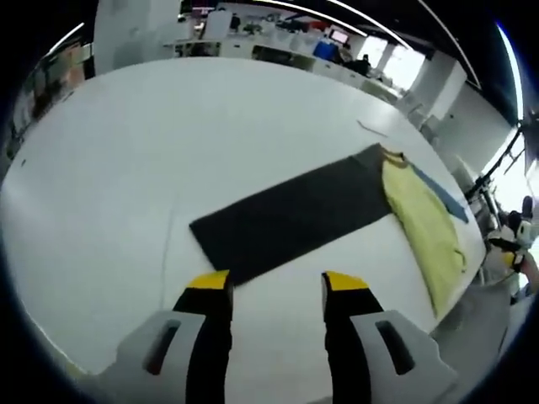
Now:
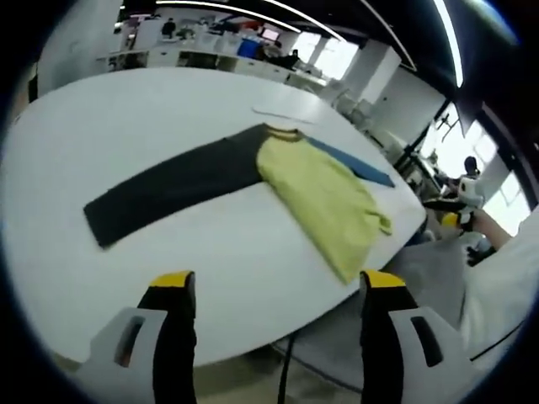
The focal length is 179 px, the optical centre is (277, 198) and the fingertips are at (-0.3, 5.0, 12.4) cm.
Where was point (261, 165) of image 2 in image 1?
[389, 195]
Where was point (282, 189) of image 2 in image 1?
[407, 224]
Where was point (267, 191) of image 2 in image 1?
[396, 224]
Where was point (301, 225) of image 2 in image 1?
[418, 261]
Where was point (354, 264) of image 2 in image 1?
[444, 300]
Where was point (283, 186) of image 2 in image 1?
[408, 220]
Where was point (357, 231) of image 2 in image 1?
[449, 268]
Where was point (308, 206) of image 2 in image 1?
[423, 243]
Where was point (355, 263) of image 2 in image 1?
[445, 299]
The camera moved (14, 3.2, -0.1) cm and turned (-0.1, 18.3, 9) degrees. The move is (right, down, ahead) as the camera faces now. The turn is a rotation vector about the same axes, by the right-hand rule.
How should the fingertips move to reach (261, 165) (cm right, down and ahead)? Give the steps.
Same point in image 1: (389, 195)
Lens distortion: too large to triangulate
Depth by eye ≈ 34.4 cm
Right of the camera = (x − centre x) × depth / focal length = (261 − 277) × 34.4 / 179 = -3.1 cm
Down from the camera = (y − centre y) × depth / focal length = (165 − 198) × 34.4 / 179 = -6.3 cm
Offset = (right, down, depth) − fingertips = (-3.1, -6.3, 34.4) − (-0.3, 5.0, 12.4) = (-2.8, -11.3, 22.0) cm
Between the fingers? no
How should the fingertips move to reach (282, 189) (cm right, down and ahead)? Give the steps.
Same point in image 1: (407, 224)
Lens distortion: too large to triangulate
Depth by eye ≈ 32.5 cm
Right of the camera ≈ 1.0 cm
Down from the camera ≈ -1.5 cm
Offset = (right, down, depth) − fingertips = (1.0, -1.5, 32.5) − (-0.3, 5.0, 12.4) = (1.3, -6.5, 20.1) cm
Between the fingers? no
